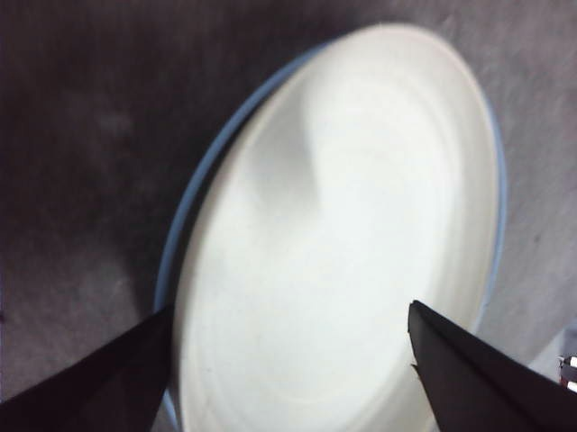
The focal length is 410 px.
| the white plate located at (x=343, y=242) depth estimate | 19 cm |
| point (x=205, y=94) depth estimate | 15 cm |
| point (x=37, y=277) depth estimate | 13 cm |
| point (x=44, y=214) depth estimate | 13 cm |
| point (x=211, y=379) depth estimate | 15 cm |
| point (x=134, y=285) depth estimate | 15 cm |
